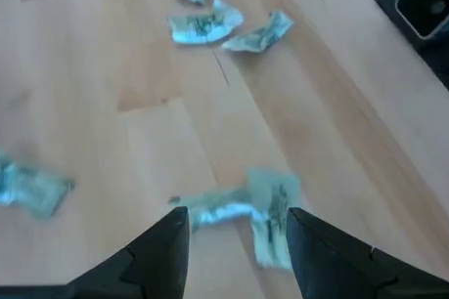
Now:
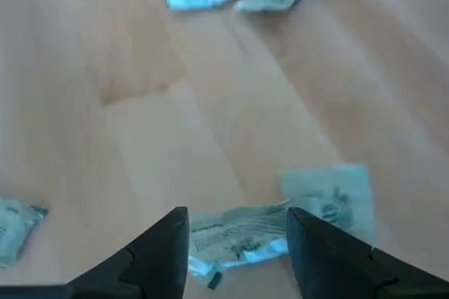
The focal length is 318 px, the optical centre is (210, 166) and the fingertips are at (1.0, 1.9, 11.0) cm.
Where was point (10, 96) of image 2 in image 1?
[48, 96]
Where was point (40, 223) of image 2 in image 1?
[68, 193]
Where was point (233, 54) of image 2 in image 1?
[218, 81]
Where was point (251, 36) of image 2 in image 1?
[233, 69]
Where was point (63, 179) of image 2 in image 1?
[87, 162]
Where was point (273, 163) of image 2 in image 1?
[240, 163]
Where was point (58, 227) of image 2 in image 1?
[83, 196]
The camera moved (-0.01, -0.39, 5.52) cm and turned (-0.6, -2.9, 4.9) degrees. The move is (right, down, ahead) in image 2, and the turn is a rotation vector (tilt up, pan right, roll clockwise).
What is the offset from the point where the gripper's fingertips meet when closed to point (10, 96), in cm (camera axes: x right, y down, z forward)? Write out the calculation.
In image 1: (48, 96)
Lens distortion: small
With the camera's turn undone = (48, 96) rotated by (0.6, 2.9, -4.9) degrees = (62, 107)
Shift in x = 62 − 10 = 52 px
Pixels from centre = 62 − 210 = -148 px
Depth = (focal length × move right − pixels from centre × move ahead) ÷ shift = (318 × (-0.01) − (-148) × 5.52) ÷ 52 = (-3.18 − (-816.96)) ÷ 52 = 813.78 ÷ 52 = 15.6 cm
Right of the camera = (x − centre x) × depth ÷ focal length = (10 − 210) × 15.6 ÷ 318 = -9.8 cm
Down from the camera = (y − centre y) × depth ÷ focal length = (96 − 166) × 15.6 ÷ 318 = -3.4 cm
From the fingertips = (right, down, depth) − fingertips = (-9.8, -3.4, 15.6) − (1.0, 1.9, 11.0) = (-10.8, -5.3, 4.6) cm
Between the fingers? no
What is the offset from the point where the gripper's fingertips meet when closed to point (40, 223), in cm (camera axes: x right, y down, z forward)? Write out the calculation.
In image 1: (68, 193)
Lens distortion: small
With the camera's turn undone = (68, 193) rotated by (0.6, 2.9, -4.9) degrees = (90, 200)
Shift in x = 90 − 40 = 50 px
Pixels from centre = 90 − 210 = -120 px
Depth = (focal length × move right − pixels from centre × move ahead) ÷ shift = (318 × (-0.01) − (-120) × 5.52) ÷ 50 = (-3.18 − (-662.4)) ÷ 50 = 659.22 ÷ 50 = 13.2 cm
Right of the camera = (x − centre x) × depth ÷ focal length = (40 − 210) × 13.2 ÷ 318 = -7.1 cm
Down from the camera = (y − centre y) × depth ÷ focal length = (223 − 166) × 13.2 ÷ 318 = 2.4 cm
From the fingertips = (right, down, depth) − fingertips = (-7.1, 2.4, 13.2) − (1.0, 1.9, 11.0) = (-8.1, 0.5, 2.2) cm
Between the fingers? no
